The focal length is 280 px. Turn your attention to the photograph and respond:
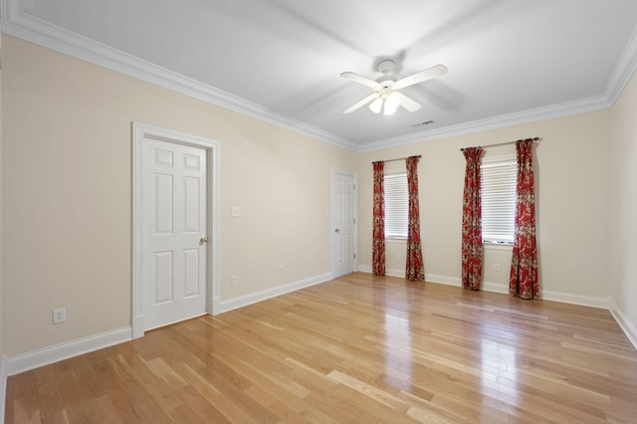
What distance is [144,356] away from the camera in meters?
2.46

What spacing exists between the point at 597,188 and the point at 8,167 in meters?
6.49

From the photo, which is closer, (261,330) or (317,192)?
(261,330)

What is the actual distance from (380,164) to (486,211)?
6.97ft

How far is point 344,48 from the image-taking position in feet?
8.52

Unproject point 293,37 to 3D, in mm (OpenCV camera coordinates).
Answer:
(-227, -1562, 2461)

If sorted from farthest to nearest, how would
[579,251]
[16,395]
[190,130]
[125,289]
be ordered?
[579,251], [190,130], [125,289], [16,395]

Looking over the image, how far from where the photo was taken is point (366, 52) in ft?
8.73

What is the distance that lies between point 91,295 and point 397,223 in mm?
4877

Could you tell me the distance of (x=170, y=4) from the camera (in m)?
2.08

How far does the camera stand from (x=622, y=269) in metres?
3.21

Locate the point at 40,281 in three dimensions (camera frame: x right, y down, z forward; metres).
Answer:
(-2.33, 0.58, 2.30)

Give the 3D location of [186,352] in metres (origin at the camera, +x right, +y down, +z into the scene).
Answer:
(-1.22, 1.30, 2.54)

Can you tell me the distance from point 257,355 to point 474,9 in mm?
3367

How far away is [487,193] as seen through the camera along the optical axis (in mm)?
4633

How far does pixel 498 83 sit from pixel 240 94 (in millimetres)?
3159

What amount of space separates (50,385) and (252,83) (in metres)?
3.31

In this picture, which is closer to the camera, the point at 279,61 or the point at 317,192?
the point at 279,61

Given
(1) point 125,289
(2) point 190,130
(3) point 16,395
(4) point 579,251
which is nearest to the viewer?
(3) point 16,395

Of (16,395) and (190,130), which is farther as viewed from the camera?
(190,130)

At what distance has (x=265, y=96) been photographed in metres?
3.63

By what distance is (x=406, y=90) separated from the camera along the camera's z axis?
3.45 meters

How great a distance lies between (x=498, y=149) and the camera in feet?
14.8
